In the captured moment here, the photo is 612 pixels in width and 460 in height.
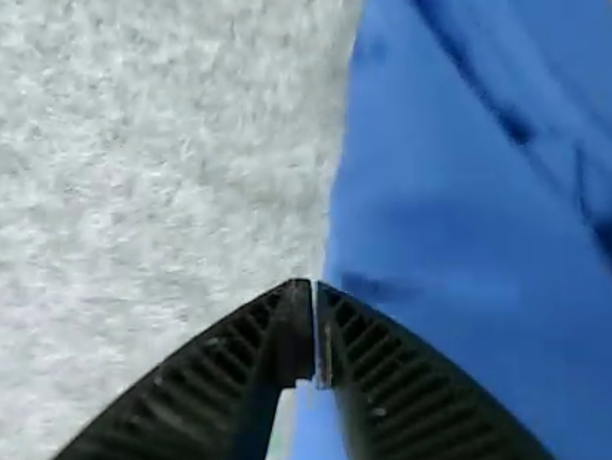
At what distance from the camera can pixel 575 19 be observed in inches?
4.77

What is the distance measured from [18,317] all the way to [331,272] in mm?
77

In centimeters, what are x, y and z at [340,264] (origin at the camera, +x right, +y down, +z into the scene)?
(0.7, 0.7, 14.1)

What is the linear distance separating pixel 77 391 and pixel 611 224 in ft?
0.435

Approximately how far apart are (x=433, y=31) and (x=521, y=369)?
0.073 metres

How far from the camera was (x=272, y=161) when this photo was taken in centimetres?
14.2

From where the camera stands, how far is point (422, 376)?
100 millimetres

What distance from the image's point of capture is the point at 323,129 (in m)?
0.137

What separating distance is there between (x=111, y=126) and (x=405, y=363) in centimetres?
7.8

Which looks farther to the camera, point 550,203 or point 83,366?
point 83,366

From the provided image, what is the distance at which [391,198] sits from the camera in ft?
0.438

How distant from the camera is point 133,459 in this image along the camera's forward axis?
0.087m

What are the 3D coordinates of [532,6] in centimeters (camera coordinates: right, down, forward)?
(4.2, -4.1, 12.0)

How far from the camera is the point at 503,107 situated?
126 mm

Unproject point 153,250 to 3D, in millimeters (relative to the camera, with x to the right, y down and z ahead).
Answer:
(-34, 5, 154)

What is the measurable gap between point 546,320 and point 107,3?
0.359 feet

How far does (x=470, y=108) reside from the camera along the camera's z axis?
0.125 metres

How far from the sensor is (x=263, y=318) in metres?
0.122

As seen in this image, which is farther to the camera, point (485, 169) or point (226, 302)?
point (226, 302)

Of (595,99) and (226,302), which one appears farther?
(226,302)

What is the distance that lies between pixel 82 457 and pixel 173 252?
0.071 m
